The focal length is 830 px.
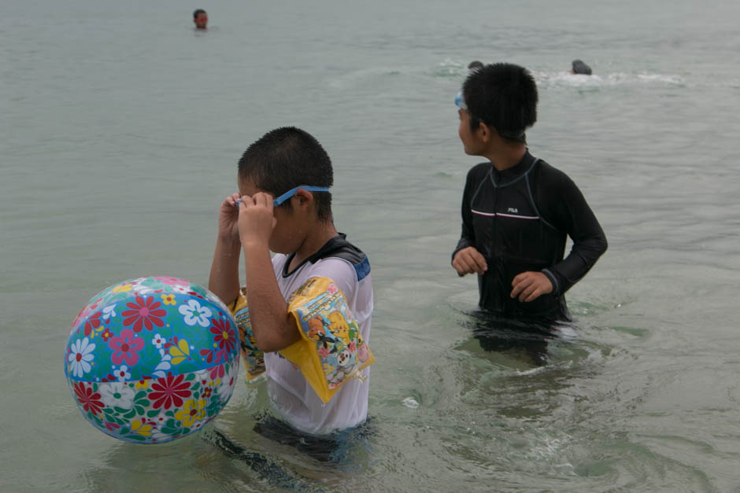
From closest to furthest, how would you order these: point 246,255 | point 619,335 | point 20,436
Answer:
point 246,255 → point 20,436 → point 619,335

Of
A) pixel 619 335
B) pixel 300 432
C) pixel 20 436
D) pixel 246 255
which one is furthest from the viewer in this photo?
pixel 619 335

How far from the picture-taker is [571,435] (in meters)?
4.23

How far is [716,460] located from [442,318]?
2.33m

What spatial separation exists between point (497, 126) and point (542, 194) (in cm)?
46

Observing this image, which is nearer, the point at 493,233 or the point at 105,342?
the point at 105,342

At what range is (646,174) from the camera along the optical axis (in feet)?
34.8

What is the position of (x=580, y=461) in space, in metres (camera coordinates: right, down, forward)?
(1.00, 1.03, 3.95)

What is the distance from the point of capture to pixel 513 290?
4.61 metres

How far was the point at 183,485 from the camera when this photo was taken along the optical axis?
3736 mm

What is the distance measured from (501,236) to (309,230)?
179 centimetres

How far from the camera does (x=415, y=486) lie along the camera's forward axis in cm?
376

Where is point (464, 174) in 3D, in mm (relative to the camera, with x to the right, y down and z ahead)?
(1203, -926, 10609)

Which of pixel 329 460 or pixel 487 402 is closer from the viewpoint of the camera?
pixel 329 460

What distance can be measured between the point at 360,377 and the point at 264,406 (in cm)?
102

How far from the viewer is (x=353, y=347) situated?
3129mm

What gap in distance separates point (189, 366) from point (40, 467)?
4.17 ft

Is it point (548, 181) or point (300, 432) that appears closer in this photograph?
point (300, 432)

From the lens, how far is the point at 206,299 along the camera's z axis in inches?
136

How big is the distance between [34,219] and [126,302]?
5.34 meters

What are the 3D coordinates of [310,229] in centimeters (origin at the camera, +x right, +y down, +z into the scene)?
(-24, -7, 339)

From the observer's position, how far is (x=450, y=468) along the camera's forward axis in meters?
3.94

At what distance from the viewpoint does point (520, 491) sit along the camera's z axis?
12.1ft
